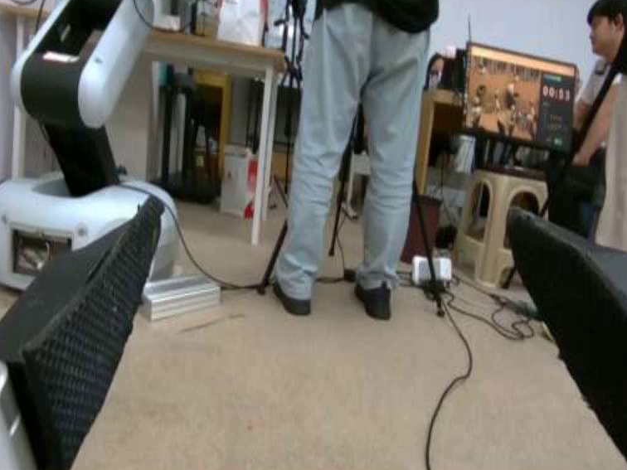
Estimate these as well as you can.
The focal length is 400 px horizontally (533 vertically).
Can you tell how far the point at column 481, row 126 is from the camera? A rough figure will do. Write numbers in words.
one hundred sixty-seven centimetres
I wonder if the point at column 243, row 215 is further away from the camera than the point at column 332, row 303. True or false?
true
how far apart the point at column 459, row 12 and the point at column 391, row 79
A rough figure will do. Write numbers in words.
two hundred ninety-five centimetres
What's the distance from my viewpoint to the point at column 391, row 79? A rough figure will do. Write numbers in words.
one hundred seventeen centimetres
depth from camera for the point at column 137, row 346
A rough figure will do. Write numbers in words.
ninety-four centimetres
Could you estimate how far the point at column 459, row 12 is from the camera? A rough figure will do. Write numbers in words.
three hundred sixty-five centimetres
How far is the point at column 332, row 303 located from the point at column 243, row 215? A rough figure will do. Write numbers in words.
ninety-three centimetres
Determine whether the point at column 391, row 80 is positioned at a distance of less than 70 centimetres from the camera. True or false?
false
